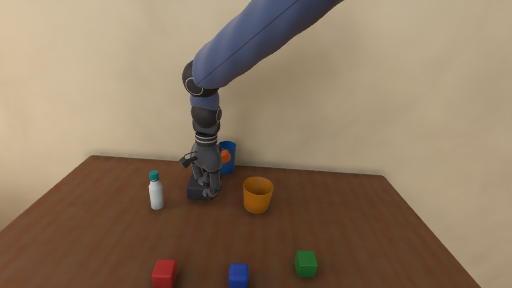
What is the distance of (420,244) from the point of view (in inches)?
28.47

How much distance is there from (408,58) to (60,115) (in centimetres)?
131.1

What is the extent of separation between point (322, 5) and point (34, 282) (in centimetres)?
79.6

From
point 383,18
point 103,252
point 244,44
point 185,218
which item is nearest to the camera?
point 244,44

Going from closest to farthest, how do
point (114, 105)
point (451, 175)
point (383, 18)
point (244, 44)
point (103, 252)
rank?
point (244, 44) < point (103, 252) < point (383, 18) < point (114, 105) < point (451, 175)

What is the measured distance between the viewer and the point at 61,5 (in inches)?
28.93

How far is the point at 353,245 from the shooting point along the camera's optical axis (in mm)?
695

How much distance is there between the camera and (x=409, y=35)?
2.622 feet

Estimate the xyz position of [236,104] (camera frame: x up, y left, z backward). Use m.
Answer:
(0.151, 0.075, -0.897)

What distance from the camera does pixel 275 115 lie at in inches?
36.29

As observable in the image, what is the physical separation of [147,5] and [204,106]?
45.2 cm

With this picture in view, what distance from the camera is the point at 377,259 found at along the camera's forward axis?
2.163 feet

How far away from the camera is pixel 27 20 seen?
751mm

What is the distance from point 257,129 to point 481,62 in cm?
84.9

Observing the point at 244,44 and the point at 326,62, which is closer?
the point at 244,44

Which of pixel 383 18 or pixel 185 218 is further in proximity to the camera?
pixel 383 18

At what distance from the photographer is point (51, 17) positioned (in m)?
0.75

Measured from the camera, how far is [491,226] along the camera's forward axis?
124.0cm

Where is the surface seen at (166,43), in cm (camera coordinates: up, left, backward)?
(34.0, 30.3, -79.2)

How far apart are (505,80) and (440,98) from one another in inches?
9.19

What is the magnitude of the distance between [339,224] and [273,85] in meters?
0.53

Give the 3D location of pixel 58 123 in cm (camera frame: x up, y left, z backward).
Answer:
(8.0, 77.2, -91.5)

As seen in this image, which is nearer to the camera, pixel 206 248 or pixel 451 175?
pixel 206 248
